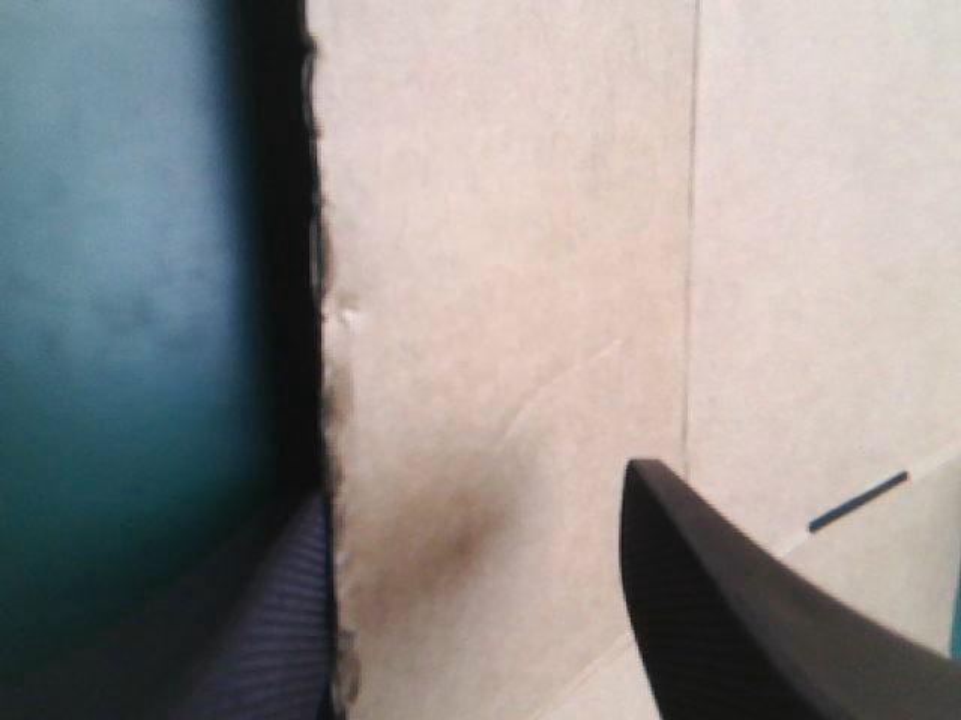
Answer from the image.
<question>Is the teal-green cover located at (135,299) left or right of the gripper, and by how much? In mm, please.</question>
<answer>About 44 mm left, I think.</answer>
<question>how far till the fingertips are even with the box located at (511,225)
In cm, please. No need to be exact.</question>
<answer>About 2 cm, forward only.</answer>
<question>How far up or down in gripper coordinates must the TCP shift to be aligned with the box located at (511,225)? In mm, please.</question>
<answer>Move 43 mm up.</answer>
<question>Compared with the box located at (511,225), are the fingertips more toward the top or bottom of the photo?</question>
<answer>The fingertips are nearer the bottom of the photo than the box located at (511,225).</answer>
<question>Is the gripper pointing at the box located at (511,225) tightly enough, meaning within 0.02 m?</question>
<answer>nope</answer>
